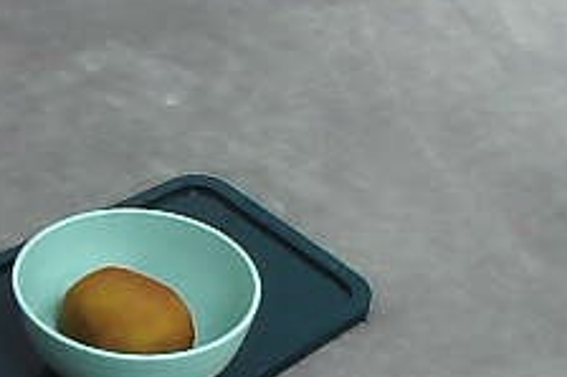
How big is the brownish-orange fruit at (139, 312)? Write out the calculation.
Physical size: about 6.6 cm
Edge pixels: (63, 297), (190, 323)
Apparent size = sqrt((190 - 63)^2 + (323 - 297)^2) = 130 px
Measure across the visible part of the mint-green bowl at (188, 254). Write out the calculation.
Physical size: about 11.7 cm
Edge pixels: (18, 306), (256, 306)
Apparent size = 256 - 18 = 238 px
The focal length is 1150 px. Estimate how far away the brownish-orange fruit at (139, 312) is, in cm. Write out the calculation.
Depth = focal length * physical size / apparent size = 1150 * 6.6 / 130 = 58.4 cm
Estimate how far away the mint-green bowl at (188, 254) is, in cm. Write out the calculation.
Depth = focal length * physical size / apparent size = 1150 * 11.7 / 238 = 56.5 cm
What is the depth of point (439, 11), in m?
0.995
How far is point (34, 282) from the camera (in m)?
0.580
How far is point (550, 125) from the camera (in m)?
0.879
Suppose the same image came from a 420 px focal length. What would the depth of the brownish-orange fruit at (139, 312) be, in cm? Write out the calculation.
Depth = focal length * physical size / apparent size = 420 * 6.6 / 130 = 21.3 cm
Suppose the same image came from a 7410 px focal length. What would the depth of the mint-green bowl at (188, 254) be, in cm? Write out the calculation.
Depth = focal length * physical size / apparent size = 7410 * 11.7 / 238 = 364.3 cm
